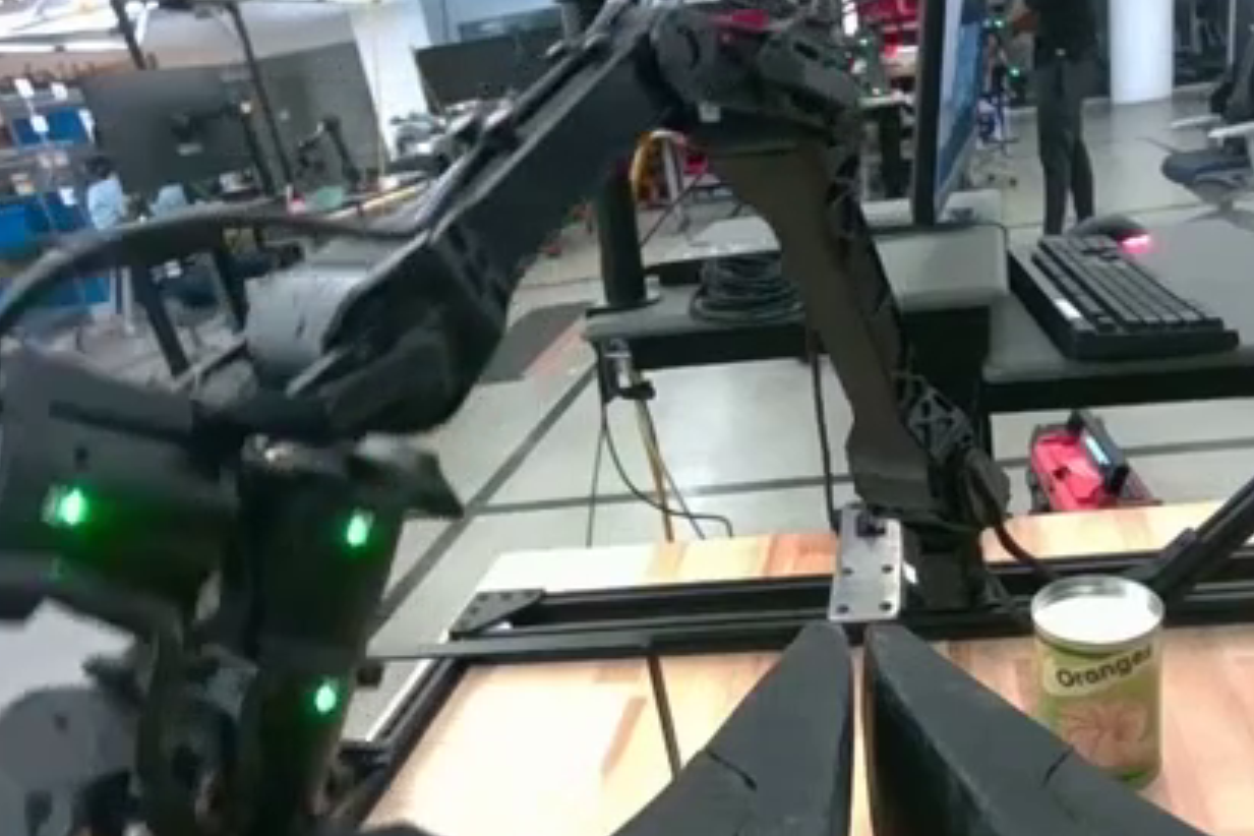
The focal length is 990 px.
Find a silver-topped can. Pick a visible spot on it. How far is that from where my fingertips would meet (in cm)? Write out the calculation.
Where the fingertips would meet: at (857, 667), depth ≈ 11.0 cm
Silver-topped can: at (1099, 611), depth ≈ 52.3 cm
Forward = object depth − fingertip depth = 52.3 − 11.0 = 41.3 cm
Right of the fingertips ≈ 16.7 cm
Down from the fingertips ≈ 4.3 cm
Straight-line distance = √(forward² + right² + down²) = √(41.3² + 16.7² + 4.3²) = 44.8 cm
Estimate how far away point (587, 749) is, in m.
0.64
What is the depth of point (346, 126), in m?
4.66
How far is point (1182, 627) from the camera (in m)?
0.66
